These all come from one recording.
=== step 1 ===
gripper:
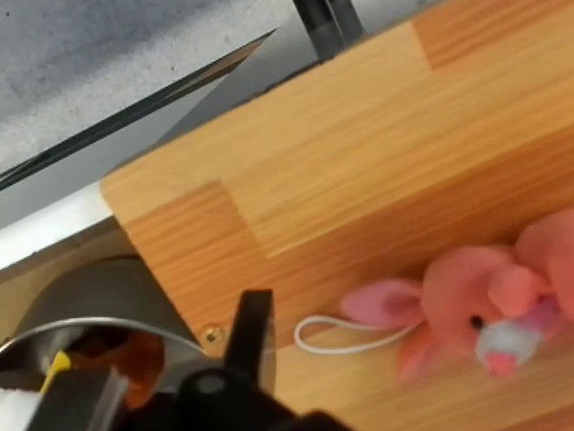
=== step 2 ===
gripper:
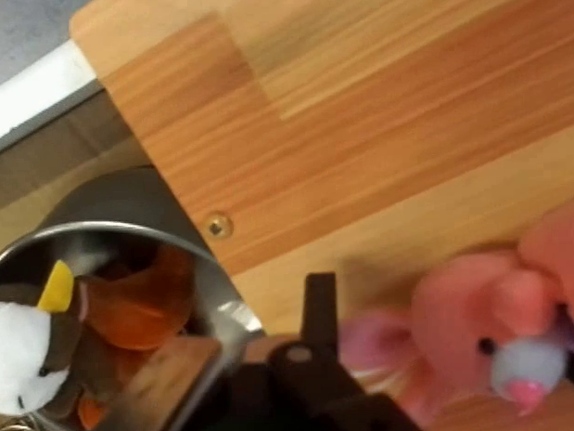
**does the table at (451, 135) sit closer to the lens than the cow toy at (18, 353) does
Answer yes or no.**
yes

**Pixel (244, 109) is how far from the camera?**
17.1 centimetres

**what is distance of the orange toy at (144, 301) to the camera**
27.0 centimetres

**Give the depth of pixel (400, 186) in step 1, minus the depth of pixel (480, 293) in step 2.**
5.4 centimetres

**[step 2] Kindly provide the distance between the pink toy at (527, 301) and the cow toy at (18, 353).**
17.0 centimetres

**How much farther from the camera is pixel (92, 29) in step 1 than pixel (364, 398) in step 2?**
69.9 centimetres

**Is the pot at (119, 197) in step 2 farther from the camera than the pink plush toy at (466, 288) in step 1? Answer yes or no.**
yes

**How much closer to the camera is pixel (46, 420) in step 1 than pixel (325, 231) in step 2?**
7.3 centimetres

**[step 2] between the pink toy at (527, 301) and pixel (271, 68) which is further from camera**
pixel (271, 68)

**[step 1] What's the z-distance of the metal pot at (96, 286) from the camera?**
29.5 centimetres

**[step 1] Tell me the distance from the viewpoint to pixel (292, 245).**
21.6 centimetres

